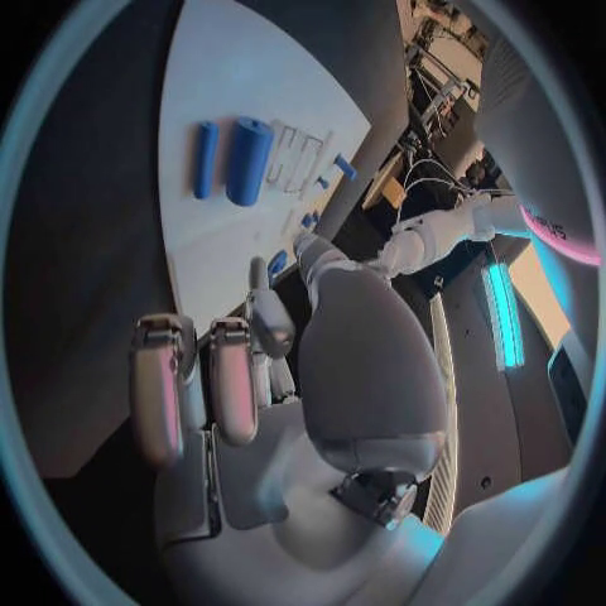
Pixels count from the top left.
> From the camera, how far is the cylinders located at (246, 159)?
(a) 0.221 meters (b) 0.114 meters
(b)
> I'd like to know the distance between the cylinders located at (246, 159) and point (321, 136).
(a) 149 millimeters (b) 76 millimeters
(a)
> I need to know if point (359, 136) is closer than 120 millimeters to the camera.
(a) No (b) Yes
(a)
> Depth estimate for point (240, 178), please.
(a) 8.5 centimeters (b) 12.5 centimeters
(b)
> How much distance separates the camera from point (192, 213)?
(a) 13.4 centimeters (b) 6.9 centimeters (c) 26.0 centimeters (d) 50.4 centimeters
(a)
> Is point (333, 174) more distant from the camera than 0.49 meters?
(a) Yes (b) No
(b)
